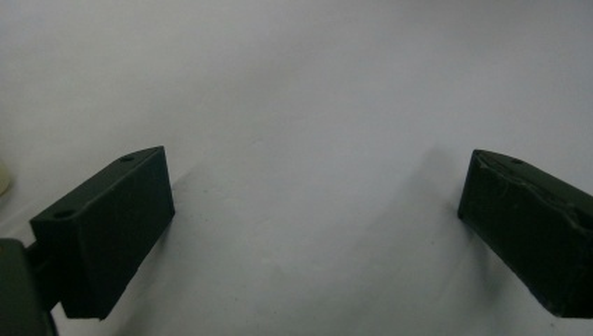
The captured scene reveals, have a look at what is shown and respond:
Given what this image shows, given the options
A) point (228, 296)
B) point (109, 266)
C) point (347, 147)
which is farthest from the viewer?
point (347, 147)

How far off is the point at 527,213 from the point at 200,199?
3.44 inches

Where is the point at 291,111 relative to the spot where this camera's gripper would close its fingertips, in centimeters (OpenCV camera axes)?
(-1.2, -2.3, 0.1)

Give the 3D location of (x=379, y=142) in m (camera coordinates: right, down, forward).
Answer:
(0.030, -0.009, 0.108)

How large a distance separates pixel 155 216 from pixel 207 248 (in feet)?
0.066

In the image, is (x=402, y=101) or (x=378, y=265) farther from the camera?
(x=402, y=101)

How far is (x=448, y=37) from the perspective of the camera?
0.132 metres

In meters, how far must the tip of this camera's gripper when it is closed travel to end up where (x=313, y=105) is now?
0.026

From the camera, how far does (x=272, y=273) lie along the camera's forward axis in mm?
89

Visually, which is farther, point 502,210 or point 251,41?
point 251,41

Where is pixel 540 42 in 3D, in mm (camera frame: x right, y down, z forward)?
(107, -55, 132)

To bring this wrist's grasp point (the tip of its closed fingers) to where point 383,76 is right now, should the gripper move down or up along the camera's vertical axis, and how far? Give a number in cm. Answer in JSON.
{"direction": "up", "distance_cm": 3.9}

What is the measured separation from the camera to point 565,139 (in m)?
0.111

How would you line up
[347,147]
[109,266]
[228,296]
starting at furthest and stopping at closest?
[347,147]
[228,296]
[109,266]

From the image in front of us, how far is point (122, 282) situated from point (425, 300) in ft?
0.260

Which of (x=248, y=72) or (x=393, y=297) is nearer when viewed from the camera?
(x=393, y=297)

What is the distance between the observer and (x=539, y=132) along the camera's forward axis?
11.2cm

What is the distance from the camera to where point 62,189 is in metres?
0.098

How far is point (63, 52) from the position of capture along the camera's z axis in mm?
121

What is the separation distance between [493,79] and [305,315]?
0.380 feet

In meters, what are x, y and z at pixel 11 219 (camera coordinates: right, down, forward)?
(-0.089, 0.016, 0.094)

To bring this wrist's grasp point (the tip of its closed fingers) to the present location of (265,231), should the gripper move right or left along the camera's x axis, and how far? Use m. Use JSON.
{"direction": "left", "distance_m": 0.020}

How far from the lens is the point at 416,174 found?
0.104 m

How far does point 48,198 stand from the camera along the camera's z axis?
0.097 meters

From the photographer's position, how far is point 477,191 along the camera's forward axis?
0.081m

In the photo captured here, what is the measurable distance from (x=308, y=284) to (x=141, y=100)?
0.292ft

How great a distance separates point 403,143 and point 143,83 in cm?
10.1
